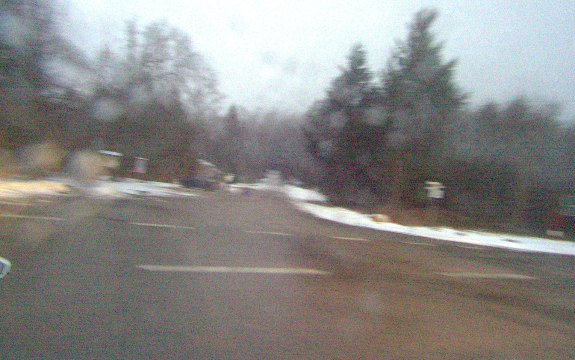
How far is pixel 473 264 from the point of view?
26.2 feet

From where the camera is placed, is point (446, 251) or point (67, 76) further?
point (67, 76)

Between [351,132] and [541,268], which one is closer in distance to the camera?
[541,268]

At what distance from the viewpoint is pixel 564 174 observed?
2751cm

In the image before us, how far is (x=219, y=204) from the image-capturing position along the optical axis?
1685 centimetres

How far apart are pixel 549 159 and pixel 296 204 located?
22.8m

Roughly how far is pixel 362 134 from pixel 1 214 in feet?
105

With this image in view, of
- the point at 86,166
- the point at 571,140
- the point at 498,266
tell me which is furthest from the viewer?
the point at 571,140

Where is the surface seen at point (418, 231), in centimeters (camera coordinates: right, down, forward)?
(698, 224, 1590)

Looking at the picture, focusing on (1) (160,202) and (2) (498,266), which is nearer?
(2) (498,266)

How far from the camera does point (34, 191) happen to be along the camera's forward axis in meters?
12.0

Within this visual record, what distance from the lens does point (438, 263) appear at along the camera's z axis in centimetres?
749

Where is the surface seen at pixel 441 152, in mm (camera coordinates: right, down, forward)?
(15968, -3613, 30928)

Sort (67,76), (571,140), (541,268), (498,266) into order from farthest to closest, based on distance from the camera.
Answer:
(571,140) > (67,76) > (541,268) > (498,266)

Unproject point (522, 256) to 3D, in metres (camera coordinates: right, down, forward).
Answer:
(8.79, 2.48, 11.13)

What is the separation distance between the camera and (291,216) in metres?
15.3

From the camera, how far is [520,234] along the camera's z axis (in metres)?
21.4

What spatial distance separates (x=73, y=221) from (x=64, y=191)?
7995mm

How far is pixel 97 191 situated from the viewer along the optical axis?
13940mm

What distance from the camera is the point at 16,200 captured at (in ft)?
30.0

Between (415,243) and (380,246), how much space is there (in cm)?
257

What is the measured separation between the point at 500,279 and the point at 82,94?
21099 millimetres

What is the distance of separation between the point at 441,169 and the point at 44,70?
32.9 metres
